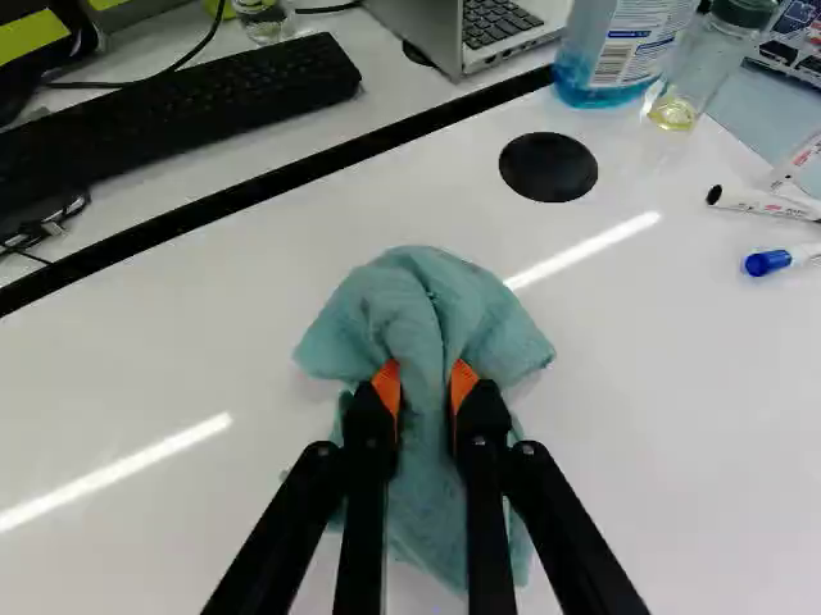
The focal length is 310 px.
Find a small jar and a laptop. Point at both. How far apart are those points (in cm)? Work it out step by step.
Small jar: pixel (713, 48), depth ~ 23.4 cm
Laptop: pixel (457, 48), depth ~ 29.1 cm
Gap in the image plane ~ 20.7 cm
Depth gap = 29.1 - 23.4 = 5.7 cm
Distance = sqrt(gap in the image plane**2 + depth gap**2) = sqrt(20.7**2 + 5.7**2) = 21.5 cm
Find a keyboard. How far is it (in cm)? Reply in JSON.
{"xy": [491, 19], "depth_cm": 34.5}
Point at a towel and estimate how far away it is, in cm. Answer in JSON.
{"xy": [420, 306], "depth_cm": 14.2}
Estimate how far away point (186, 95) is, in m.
0.296
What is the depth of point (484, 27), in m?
0.339
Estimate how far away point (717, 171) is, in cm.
27.7
